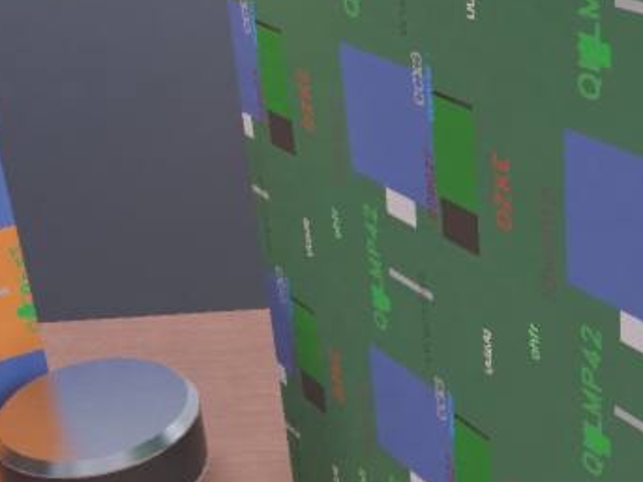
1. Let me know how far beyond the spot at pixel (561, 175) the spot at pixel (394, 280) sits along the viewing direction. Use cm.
8.5
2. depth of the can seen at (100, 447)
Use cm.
50.1
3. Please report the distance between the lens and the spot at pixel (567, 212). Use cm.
30.8
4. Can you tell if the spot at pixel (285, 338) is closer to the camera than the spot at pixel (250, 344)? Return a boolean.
True
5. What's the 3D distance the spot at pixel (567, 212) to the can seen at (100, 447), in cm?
25.2
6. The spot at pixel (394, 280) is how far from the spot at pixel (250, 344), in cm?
25.3
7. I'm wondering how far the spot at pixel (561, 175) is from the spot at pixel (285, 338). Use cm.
18.9
